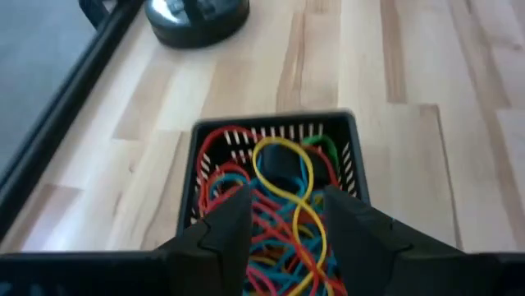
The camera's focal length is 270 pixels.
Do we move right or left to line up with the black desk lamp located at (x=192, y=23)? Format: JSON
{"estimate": "left"}
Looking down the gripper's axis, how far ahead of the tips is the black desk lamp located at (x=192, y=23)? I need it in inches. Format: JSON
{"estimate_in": 8.9}
